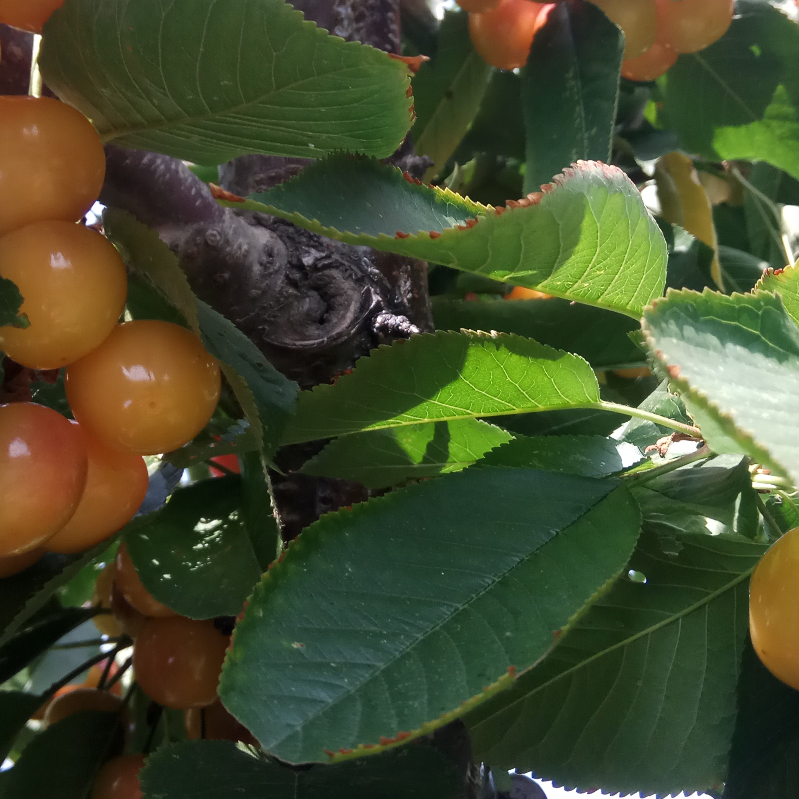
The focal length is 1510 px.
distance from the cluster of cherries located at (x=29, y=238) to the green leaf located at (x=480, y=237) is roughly 2.6 inches
